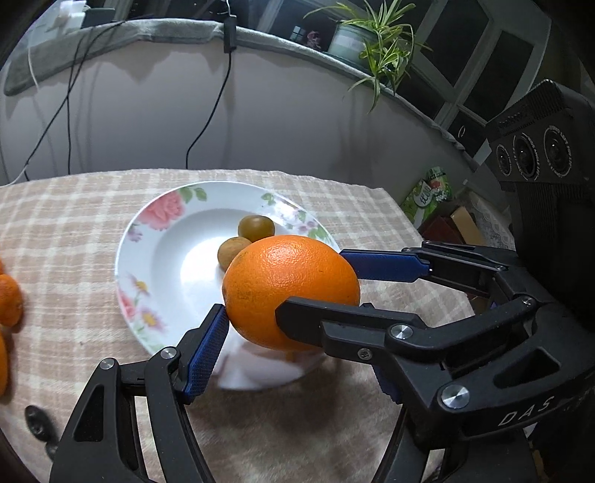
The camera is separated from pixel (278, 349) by 10.2 centimeters.
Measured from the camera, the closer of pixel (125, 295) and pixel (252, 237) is pixel (125, 295).
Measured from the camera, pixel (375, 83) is 27.2 centimeters away.
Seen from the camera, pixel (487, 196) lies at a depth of 82.7 centimeters.
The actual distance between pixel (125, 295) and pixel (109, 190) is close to 15.6 centimeters.
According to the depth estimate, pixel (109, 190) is 18.4 centimeters from the camera.
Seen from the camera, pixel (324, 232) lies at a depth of 21.0 centimeters.
